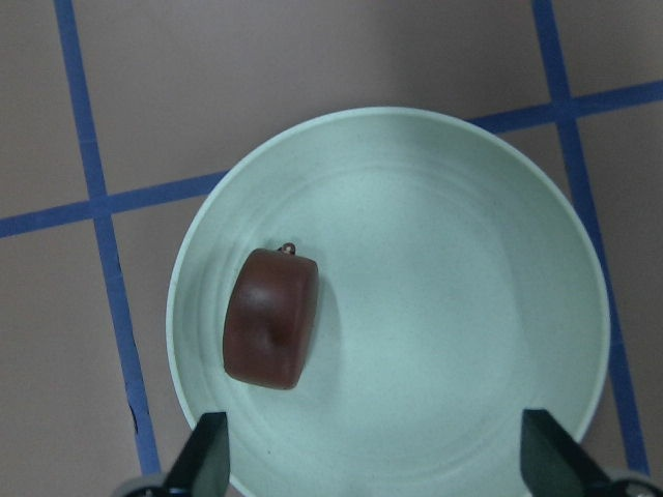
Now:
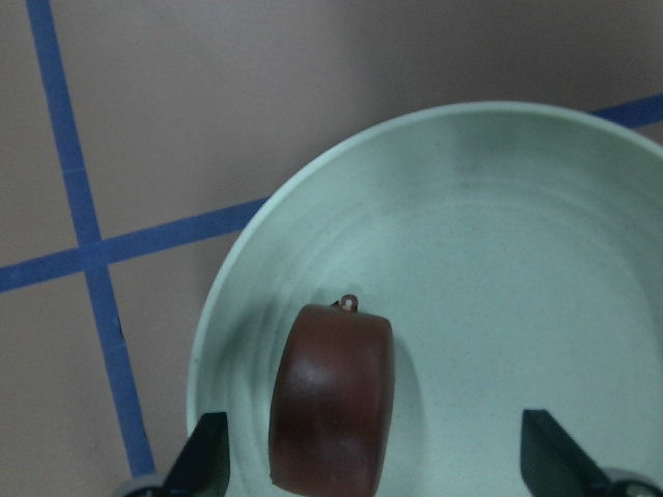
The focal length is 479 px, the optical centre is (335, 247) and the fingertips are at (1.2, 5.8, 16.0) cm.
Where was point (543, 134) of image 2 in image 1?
[433, 133]
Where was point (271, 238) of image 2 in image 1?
[233, 199]
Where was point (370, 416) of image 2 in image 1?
[294, 324]
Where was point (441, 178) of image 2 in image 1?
[362, 161]
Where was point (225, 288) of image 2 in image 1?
[197, 233]
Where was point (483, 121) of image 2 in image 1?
[391, 121]
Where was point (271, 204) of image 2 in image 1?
[233, 173]
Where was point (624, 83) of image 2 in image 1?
[500, 98]
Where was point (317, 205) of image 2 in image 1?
[268, 176]
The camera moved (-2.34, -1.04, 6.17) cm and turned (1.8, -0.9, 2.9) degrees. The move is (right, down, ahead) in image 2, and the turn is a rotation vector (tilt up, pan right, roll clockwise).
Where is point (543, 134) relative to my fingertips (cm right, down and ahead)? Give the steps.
In image 1: (433, 133)
Lens distortion: small
With the camera's turn undone = (433, 133) rotated by (-1.8, 0.9, -2.9) degrees = (435, 143)
Shift in x = 435 − 543 = -108 px
Pixels from centre = 435 − 335 = 100 px
Depth = (focal length × move right − pixels from centre × move ahead) ÷ shift = (479 × (-2.34) − 100 × 6.17) ÷ (-108) = (-1120.86 − 617) ÷ (-108) = -1737.86 ÷ (-108) = 16.1 cm
Right of the camera = (x − centre x) × depth ÷ focal length = (543 − 335) × 16.1 ÷ 479 = 7.0 cm
Down from the camera = (y − centre y) × depth ÷ focal length = (134 − 247) × 16.1 ÷ 479 = -3.8 cm
Offset = (right, down, depth) − fingertips = (7.0, -3.8, 16.1) − (1.2, 5.8, 16.0) = (5.8, -9.6, 0.1) cm
Between the fingers? no
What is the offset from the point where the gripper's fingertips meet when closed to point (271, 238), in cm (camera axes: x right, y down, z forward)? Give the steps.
In image 1: (233, 199)
Lens distortion: small
With the camera's turn undone = (233, 199) rotated by (-1.8, 0.9, -2.9) degrees = (239, 219)
Shift in x = 239 − 271 = -32 px
Pixels from centre = 239 − 335 = -96 px
Depth = (focal length × move right − pixels from centre × move ahead) ÷ shift = (479 × (-2.34) − (-96) × 6.17) ÷ (-32) = (-1120.86 − (-592.32)) ÷ (-32) = -528.54 ÷ (-32) = 16.5 cm
Right of the camera = (x − centre x) × depth ÷ focal length = (271 − 335) × 16.5 ÷ 479 = -2.2 cm
Down from the camera = (y − centre y) × depth ÷ focal length = (238 − 247) × 16.5 ÷ 479 = -0.3 cm
Offset = (right, down, depth) − fingertips = (-2.2, -0.3, 16.5) − (1.2, 5.8, 16.0) = (-3.4, -6.1, 0.5) cm
Between the fingers? no
